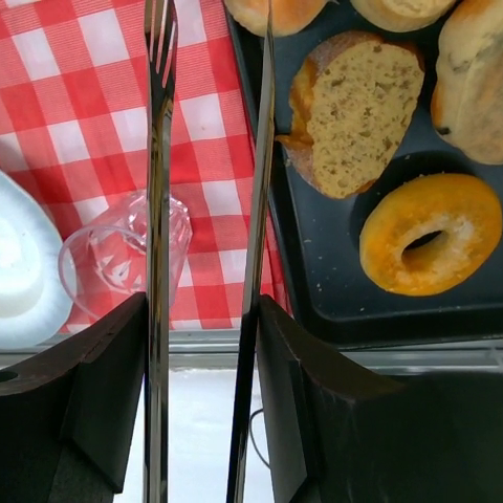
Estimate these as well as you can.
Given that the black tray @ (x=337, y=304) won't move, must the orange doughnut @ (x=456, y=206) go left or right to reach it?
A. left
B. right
A. left

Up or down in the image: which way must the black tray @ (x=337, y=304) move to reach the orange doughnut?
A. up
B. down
A. up

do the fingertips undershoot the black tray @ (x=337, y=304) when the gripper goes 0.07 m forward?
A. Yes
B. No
A. Yes

